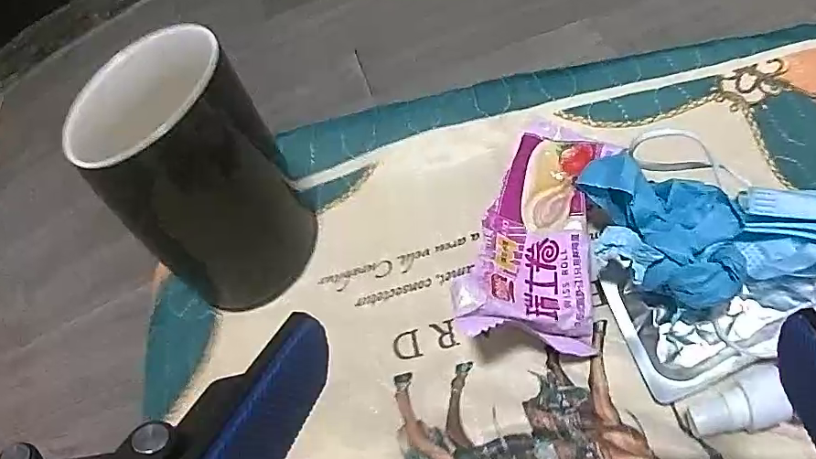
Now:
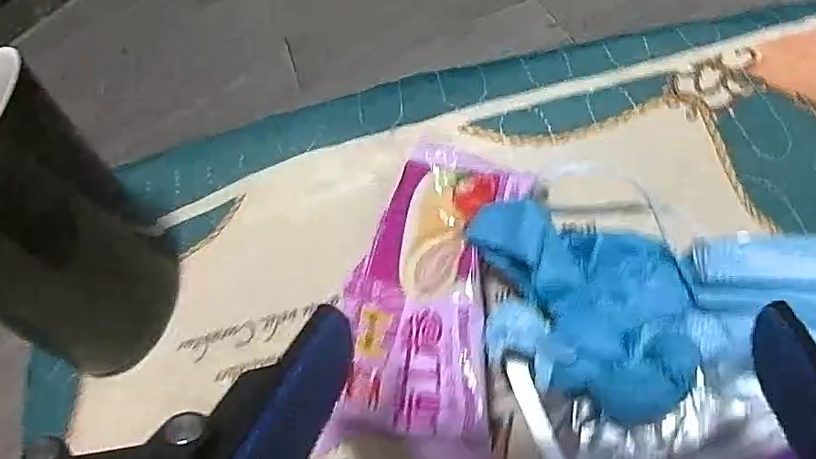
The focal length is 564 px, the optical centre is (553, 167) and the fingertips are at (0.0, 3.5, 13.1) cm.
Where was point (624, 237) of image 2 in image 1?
[692, 185]
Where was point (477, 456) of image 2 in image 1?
[583, 347]
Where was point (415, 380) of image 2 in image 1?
[538, 288]
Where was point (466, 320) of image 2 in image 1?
[577, 244]
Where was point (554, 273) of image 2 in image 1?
[644, 205]
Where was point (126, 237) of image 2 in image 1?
[283, 188]
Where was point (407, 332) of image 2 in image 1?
[529, 255]
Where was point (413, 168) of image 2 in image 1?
[528, 139]
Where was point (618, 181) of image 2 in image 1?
[688, 146]
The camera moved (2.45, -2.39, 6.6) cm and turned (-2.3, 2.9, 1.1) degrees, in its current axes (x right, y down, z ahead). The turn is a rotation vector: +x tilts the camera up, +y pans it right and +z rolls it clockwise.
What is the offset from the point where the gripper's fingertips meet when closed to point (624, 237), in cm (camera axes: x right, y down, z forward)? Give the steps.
Match in image 1: (692, 185)
Lens distortion: small
With the camera's turn undone = (692, 185) rotated by (2.3, -2.9, -1.1) degrees = (662, 160)
Parallax in y = 160 − 237 = -77 px
Pixels from centre = 160 − 167 = -7 px
Depth = (focal length × move down − pixels from centre × move ahead) / parallax = (564 × (-2.39) − (-7) × 6.6) / (-77) = (-1347.96 − (-46.2)) / (-77) = -1301.76 / (-77) = 16.9 cm
Right of the camera = (x − centre x) × depth / focal length = (624 − 553) × 16.9 / 564 = 2.1 cm
Down from the camera = (y − centre y) × depth / focal length = (237 − 167) × 16.9 / 564 = 2.1 cm
Offset = (right, down, depth) − fingertips = (2.1, 2.1, 16.9) − (0.0, 3.5, 13.1) = (2.1, -1.4, 3.8) cm
Between the fingers? no
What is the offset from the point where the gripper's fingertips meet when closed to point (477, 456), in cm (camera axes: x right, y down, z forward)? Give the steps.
Match in image 1: (583, 347)
Lens distortion: too large to triangulate
Depth by eye ≈ 15.1 cm
Right of the camera ≈ -2.2 cm
Down from the camera ≈ 8.6 cm
Offset = (right, down, depth) − fingertips = (-2.2, 8.6, 15.1) − (0.0, 3.5, 13.1) = (-2.2, 5.1, 2.0) cm
Between the fingers? no
